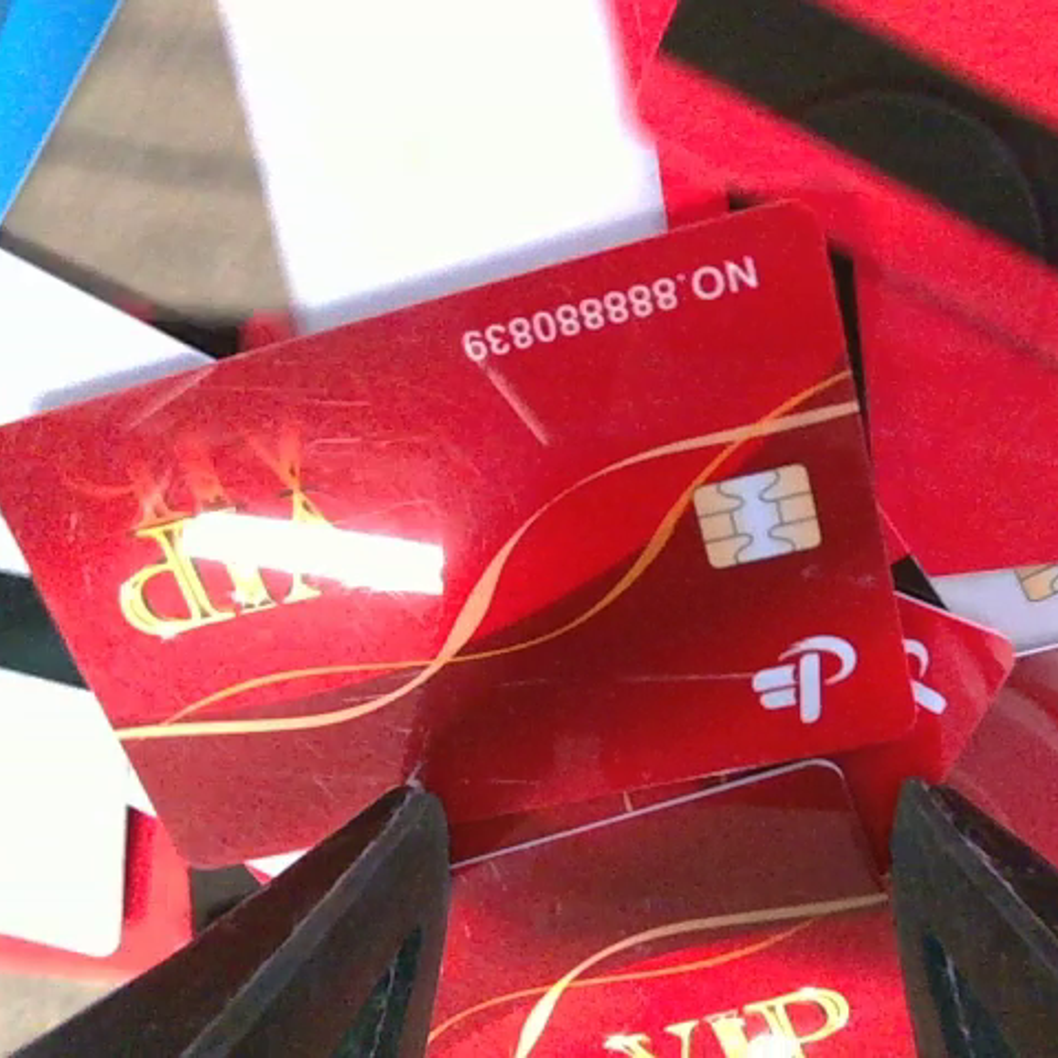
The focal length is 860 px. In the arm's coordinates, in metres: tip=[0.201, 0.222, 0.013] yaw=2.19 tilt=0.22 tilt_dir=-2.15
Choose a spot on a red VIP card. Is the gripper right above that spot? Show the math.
Red VIP card: at (660, 1003)
Spot straight below the gripper: (669, 839)
Offset right in the image ~ -0.001 m
Offset up in the image ~ -0.022 m
Image right, in the arm's axes = (cos(yaw), sin(yaw)) = (cos(2.19), sin(2.19)) = (-0.580, 0.814)
Image up, in the arm's axes = (-sin(yaw), cos(yaw)) = (-0.814, -0.580)
Move = offset right * image right + offset up * image up = -0.001 * (-0.580, 0.814) + (-0.022) * (-0.814, -0.580) = (0.018, 0.012) m
Target = tip + move = (0.201, 0.222) + (0.018, 0.012) = (0.219, 0.234) m
Distance to move = sqrt(0.018**2 + 0.012**2) = 0.022 m
Lined up (within 0.02 m)? 0.022 >= 0.02, so no
